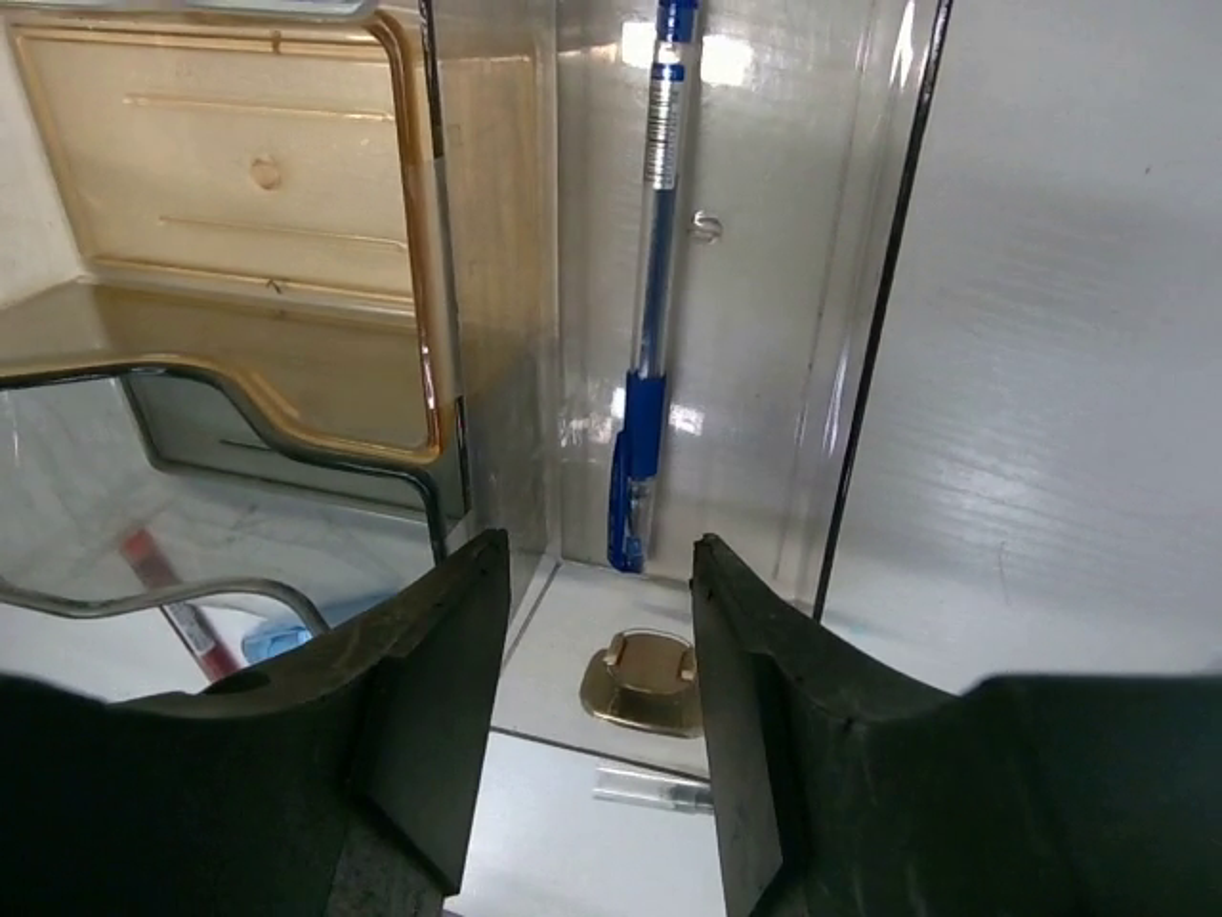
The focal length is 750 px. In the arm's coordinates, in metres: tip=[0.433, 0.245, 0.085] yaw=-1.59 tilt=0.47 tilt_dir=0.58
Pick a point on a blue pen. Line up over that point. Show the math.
Blue pen: at (676, 52)
Spot straight below the gripper: (672, 417)
Error right in the image: about -0.001 m
Error up in the image: about 0.088 m
Image right, in the arm's axes = (cos(yaw), sin(yaw)) = (cos(-1.59), sin(-1.59)) = (-0.019, -1.000)
Image up, in the arm's axes = (-sin(yaw), cos(yaw)) = (1.000, -0.019)
Move = error right * image right + error up * image up = -0.001 * (-0.019, -1.000) + 0.088 * (1.000, -0.019) = (0.088, -0.001) m
Goal = tip + move = (0.433, 0.245) + (0.088, -0.001) = (0.521, 0.244) m
Distance to move = sqrt(0.088^2 + (-0.001)^2) = 0.088 m
Lined up to begin with (within 0.02 m)? 0.088 >= 0.02, so no
